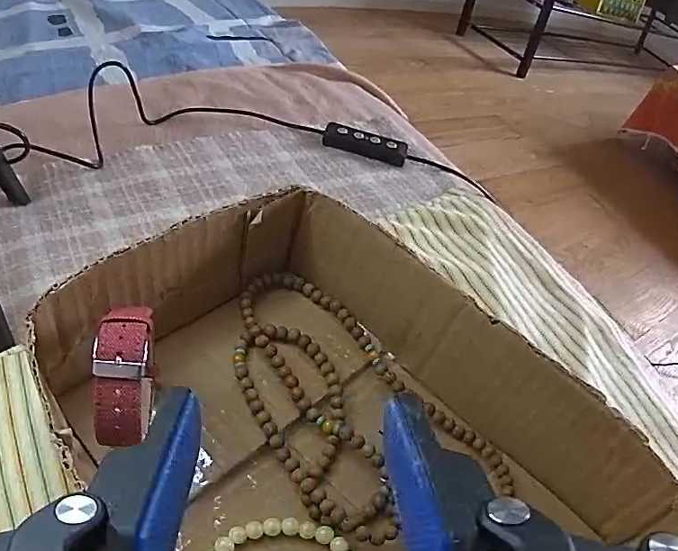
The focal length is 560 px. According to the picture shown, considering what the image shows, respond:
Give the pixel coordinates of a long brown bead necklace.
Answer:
(313, 408)

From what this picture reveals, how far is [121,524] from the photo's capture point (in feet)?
0.245

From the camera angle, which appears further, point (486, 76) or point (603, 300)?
point (486, 76)

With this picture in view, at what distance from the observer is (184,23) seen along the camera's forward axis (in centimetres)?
63.7

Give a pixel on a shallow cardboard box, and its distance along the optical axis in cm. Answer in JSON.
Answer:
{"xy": [544, 369], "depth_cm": 24.2}

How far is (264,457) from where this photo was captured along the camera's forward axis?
0.785ft

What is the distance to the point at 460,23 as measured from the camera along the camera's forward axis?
180.1 centimetres

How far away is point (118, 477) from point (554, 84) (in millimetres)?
1922

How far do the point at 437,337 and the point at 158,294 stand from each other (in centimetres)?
13.8

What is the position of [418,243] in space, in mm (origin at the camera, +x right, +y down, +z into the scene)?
(54, -22, 374)

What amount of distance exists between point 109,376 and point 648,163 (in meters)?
1.653

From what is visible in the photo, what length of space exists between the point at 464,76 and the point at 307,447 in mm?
1499

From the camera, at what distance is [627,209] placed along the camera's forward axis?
3.964 feet

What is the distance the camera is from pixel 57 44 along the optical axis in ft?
1.767

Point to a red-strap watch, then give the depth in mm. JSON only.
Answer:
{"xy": [124, 372], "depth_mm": 190}

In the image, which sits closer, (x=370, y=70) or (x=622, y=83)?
(x=370, y=70)

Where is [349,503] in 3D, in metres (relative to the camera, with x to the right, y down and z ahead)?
(0.006, 0.102, 0.234)

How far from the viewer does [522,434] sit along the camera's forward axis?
10.14 inches

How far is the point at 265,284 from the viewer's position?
30.6 cm

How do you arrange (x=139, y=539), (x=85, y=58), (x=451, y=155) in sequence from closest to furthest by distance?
(x=139, y=539), (x=85, y=58), (x=451, y=155)
